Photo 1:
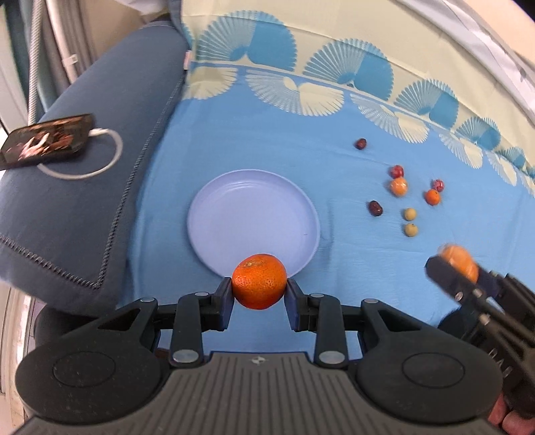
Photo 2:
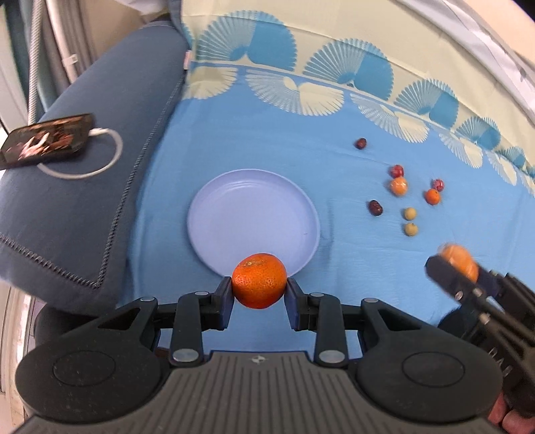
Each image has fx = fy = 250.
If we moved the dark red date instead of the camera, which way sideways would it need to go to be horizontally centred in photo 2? Left
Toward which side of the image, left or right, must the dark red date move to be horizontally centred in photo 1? Left
